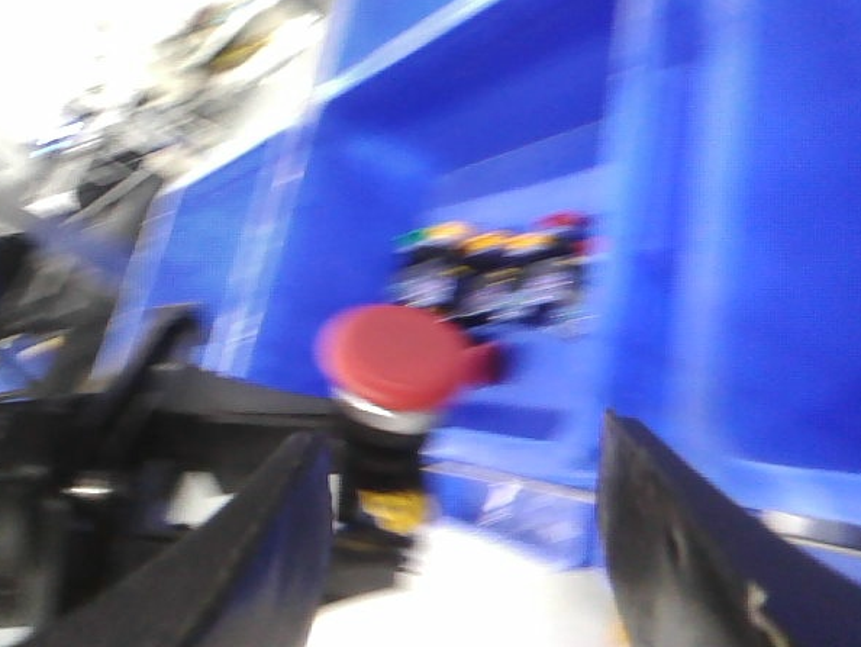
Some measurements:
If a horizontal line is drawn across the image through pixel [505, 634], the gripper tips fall above it.
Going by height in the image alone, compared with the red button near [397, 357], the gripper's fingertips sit lower.
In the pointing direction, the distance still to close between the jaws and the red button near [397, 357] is 0.056 m.
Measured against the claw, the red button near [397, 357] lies left.
